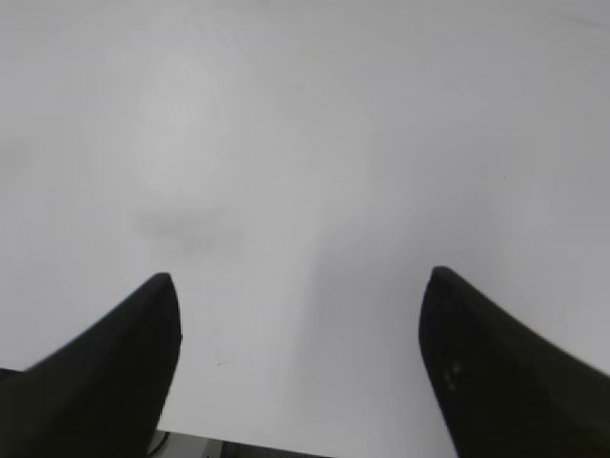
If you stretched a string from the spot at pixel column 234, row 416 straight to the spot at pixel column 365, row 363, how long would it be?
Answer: about 91 mm
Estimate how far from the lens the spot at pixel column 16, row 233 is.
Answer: about 300 mm
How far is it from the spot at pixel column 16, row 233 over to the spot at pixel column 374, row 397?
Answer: about 252 mm
